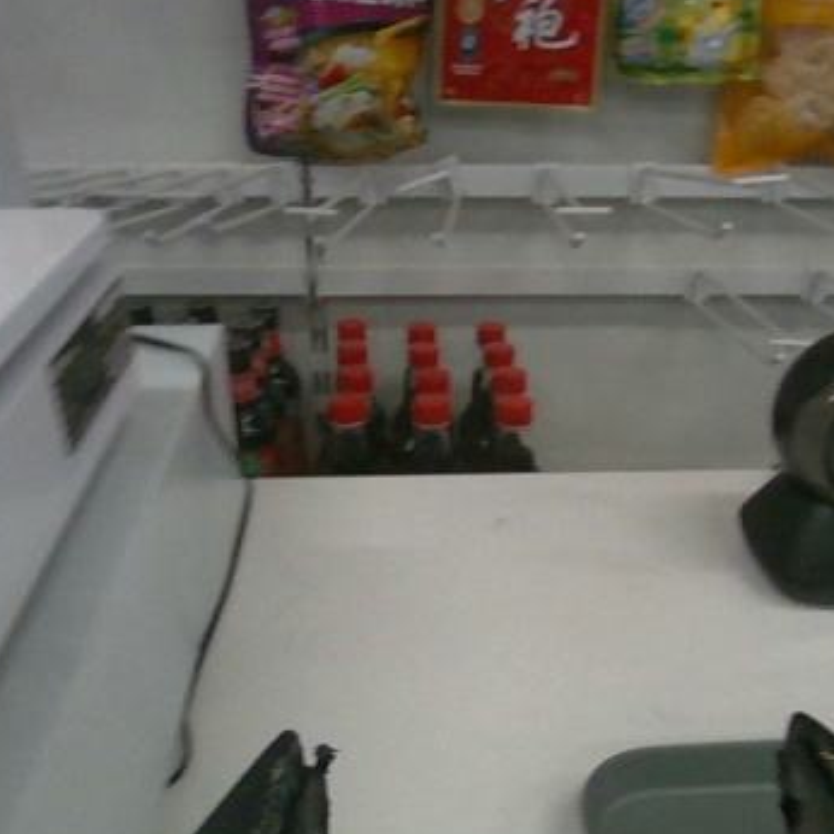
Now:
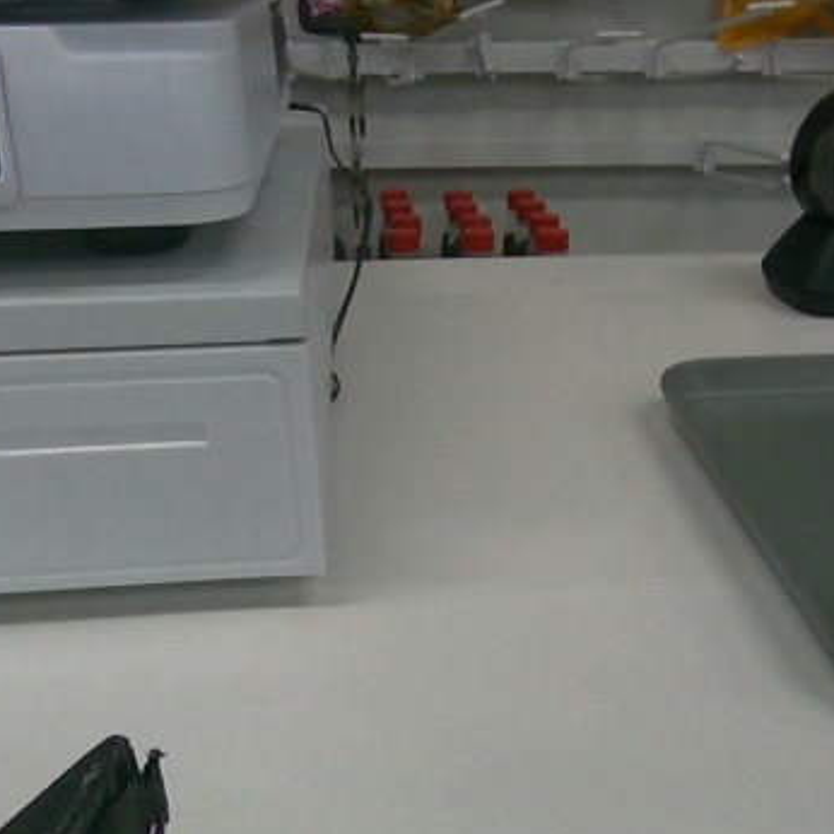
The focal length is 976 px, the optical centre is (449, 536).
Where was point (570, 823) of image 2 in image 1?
out of view
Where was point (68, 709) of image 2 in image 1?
out of view
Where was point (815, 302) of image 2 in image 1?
[800, 588]
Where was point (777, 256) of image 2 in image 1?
[757, 515]
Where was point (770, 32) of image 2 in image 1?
[769, 158]
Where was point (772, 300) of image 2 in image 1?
[750, 570]
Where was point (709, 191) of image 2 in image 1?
[702, 321]
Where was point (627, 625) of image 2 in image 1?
out of view
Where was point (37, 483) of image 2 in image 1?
out of view
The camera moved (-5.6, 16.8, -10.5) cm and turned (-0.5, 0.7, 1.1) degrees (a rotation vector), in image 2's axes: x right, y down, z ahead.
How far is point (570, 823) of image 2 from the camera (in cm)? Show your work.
Same point in image 1: out of view, so can't triangulate
Depth by eye: about 25.6 cm
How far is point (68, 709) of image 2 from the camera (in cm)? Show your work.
Same point in image 1: out of view, so can't triangulate
Depth by eye: about 29.5 cm
